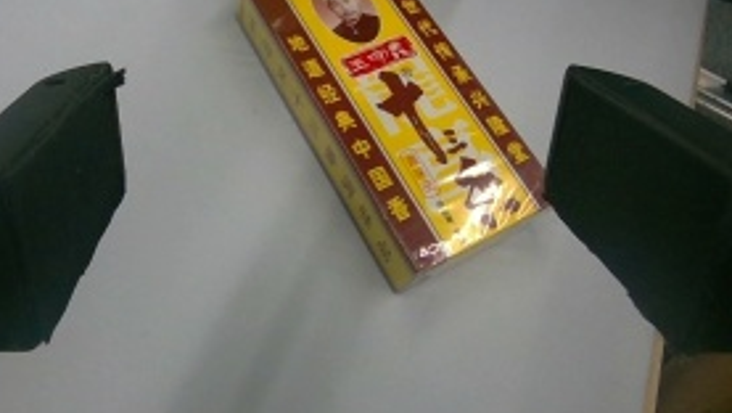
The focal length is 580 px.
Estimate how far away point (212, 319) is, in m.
0.17
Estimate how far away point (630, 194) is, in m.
0.08
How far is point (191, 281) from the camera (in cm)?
17.3
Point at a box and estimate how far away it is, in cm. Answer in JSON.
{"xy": [432, 168], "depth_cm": 17.9}
